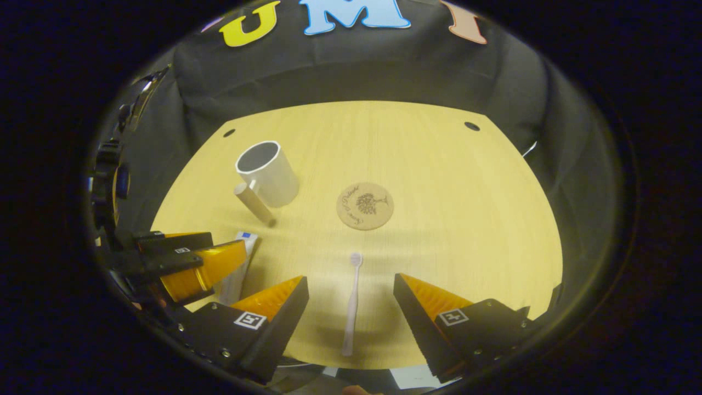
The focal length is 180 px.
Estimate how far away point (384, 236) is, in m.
0.242
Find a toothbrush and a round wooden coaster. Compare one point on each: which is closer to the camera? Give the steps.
Toothbrush: at (357, 258), depth ≈ 22.3 cm
Round wooden coaster: at (364, 202), depth ≈ 27.5 cm
Compare the depths: 22.3 < 27.5
Answer: toothbrush
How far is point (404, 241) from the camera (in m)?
0.235
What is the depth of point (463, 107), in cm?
47.0
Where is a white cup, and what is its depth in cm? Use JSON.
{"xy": [264, 169], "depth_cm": 20.9}
